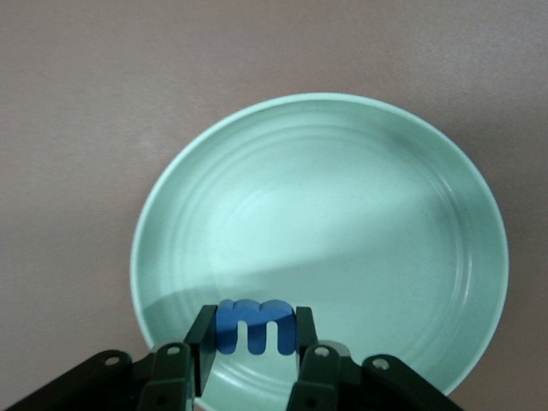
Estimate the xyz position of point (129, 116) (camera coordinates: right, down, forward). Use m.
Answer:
(-0.083, -0.053, 0.187)

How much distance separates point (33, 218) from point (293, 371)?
0.613ft

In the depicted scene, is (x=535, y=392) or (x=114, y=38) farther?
(x=535, y=392)

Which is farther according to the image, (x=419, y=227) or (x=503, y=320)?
(x=503, y=320)

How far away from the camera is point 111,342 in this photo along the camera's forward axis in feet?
0.71

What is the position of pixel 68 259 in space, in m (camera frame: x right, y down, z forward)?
(-0.130, 0.031, 0.206)

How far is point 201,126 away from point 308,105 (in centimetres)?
6.3

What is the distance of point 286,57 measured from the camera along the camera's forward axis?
180 mm

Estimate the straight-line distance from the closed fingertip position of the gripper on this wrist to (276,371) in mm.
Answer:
64

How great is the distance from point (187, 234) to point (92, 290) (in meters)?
0.08

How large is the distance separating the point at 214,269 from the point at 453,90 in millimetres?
170

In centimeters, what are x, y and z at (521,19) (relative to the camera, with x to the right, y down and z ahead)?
(12.9, -10.0, 17.4)

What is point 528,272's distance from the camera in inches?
7.99

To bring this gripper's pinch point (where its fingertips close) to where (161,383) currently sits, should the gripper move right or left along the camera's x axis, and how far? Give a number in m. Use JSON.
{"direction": "left", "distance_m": 0.022}

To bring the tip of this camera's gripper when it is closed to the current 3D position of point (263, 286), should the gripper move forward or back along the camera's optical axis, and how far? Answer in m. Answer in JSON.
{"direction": "forward", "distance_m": 0.038}

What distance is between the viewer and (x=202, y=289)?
20.2cm

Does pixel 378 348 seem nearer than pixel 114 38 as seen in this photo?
No

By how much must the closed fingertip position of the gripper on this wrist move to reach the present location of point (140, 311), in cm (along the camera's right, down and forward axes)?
(-6.5, -0.6, 1.8)

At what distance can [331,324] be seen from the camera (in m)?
0.20

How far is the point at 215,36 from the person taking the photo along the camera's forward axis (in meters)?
0.18

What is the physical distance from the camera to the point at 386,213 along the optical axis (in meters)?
0.19

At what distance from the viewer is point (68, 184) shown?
0.643 ft

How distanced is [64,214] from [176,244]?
0.07 metres

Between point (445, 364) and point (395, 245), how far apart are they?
0.08 m

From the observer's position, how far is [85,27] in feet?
0.58
